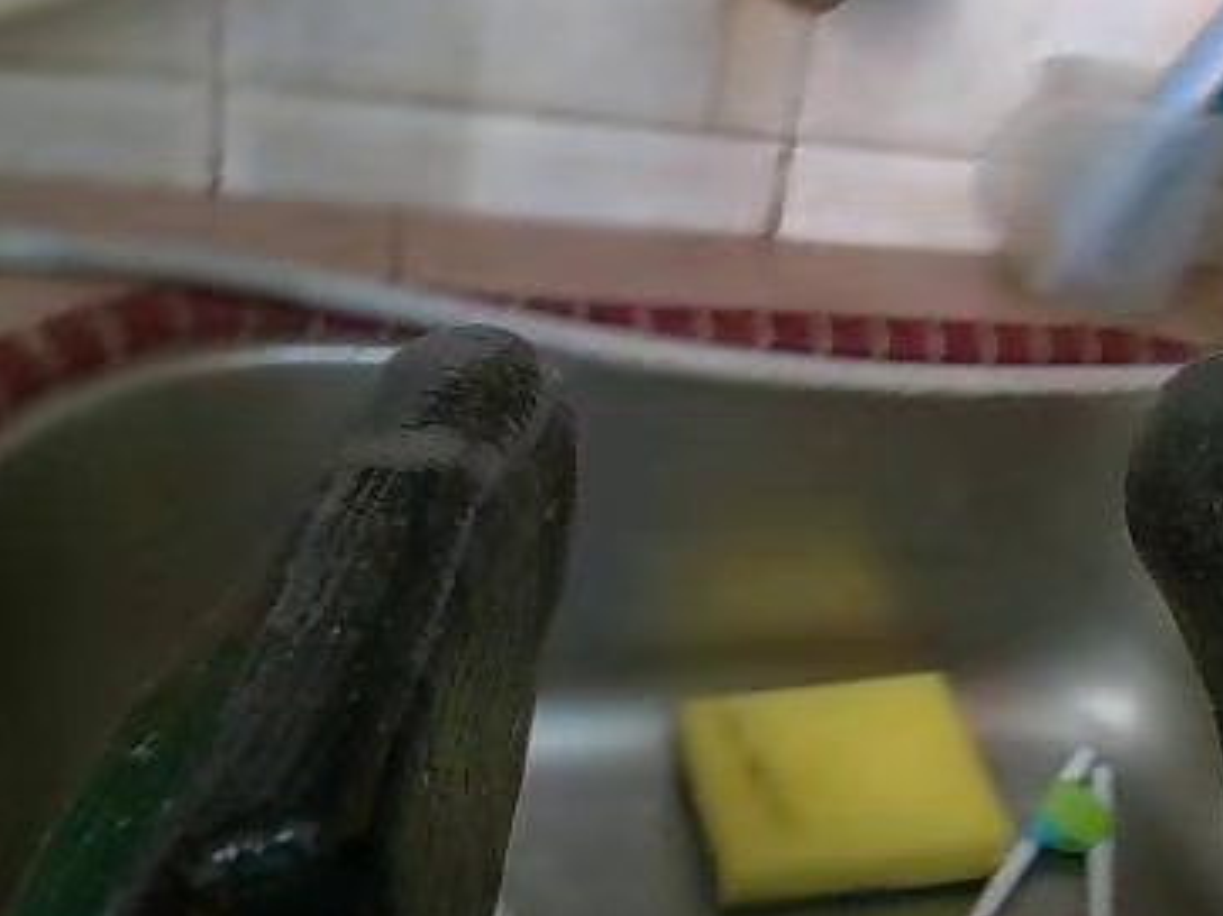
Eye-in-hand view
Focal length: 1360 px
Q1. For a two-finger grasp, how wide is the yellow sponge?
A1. around 9.8 centimeters

